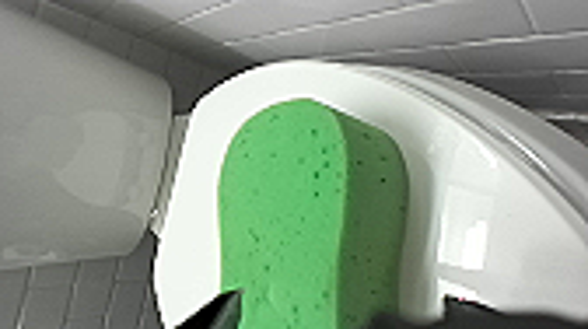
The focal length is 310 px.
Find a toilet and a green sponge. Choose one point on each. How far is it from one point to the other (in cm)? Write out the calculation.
Toilet: pixel (495, 250), depth: about 15.1 cm
Green sponge: pixel (313, 190), depth: about 15.8 cm
Difference across the image: about 9.5 cm
Depth difference = 15.8 - 15.1 = 0.7 cm
Straight-line distance = sqrt(difference across the image^2 + depth difference^2) = sqrt(9.5^2 + 0.7^2) = 9.5 cm
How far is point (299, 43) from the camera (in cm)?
40.8
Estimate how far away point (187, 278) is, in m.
0.369
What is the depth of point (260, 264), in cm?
17.8
